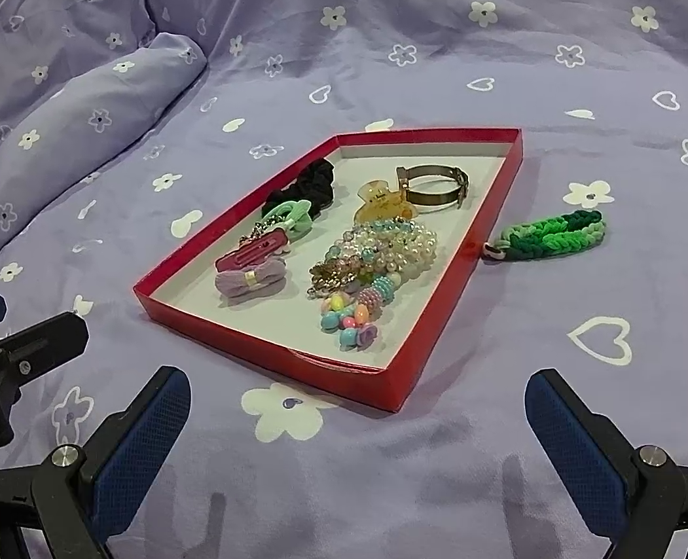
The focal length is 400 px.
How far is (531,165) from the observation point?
1.054ft

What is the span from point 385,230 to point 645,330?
17.2cm

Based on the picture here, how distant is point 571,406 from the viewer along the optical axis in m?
0.09

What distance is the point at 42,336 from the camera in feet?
0.41

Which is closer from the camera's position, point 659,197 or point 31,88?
point 659,197

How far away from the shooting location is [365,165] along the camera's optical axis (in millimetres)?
417

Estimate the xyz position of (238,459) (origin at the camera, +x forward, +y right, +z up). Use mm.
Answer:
(156, -45, -77)

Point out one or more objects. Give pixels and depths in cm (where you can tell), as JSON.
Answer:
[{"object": "green braided band", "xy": [553, 234]}, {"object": "shallow red tray", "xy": [275, 351], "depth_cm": 18.4}, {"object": "metal bangle", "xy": [434, 188]}]

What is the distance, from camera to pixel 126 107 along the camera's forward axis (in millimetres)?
633

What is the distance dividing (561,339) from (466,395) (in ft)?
0.20

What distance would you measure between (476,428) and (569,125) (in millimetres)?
342

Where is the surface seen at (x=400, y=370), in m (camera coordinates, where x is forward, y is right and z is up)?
(0.163, 0.023, -0.038)

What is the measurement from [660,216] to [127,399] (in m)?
0.37

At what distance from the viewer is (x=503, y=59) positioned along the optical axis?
18.45 inches

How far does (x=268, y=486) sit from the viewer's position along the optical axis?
0.14m

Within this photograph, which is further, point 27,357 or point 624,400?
point 624,400

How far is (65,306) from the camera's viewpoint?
32.5 cm

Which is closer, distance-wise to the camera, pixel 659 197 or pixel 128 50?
pixel 659 197
